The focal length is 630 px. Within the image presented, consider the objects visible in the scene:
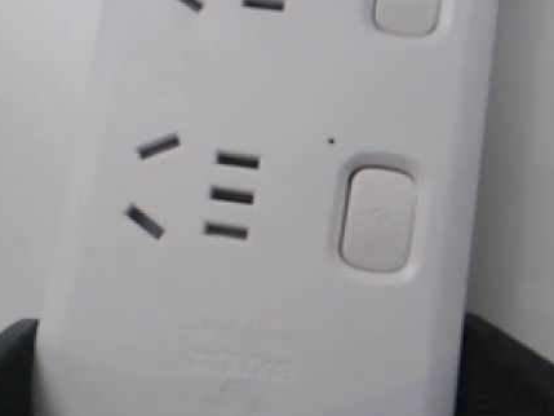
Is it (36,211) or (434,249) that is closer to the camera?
(434,249)

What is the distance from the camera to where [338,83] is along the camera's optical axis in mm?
109

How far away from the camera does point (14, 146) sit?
14.5 cm

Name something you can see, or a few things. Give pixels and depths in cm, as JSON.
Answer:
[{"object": "power strip", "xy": [253, 287], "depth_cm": 10.3}]

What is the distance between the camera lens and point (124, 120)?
110 millimetres

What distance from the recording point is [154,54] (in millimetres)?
112

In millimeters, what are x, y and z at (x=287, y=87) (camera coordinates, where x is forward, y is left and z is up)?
(109, -2, 21)

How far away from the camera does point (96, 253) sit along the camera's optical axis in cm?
10.4

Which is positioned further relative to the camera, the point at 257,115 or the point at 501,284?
the point at 501,284

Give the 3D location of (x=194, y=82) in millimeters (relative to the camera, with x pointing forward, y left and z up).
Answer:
(110, 14, 22)

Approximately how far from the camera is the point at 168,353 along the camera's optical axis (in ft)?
0.331

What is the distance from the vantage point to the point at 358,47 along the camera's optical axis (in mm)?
111

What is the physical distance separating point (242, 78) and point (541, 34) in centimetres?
7.6

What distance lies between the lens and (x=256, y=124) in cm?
10.8

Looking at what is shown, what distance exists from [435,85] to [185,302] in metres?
0.055

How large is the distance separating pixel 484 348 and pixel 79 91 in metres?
0.103
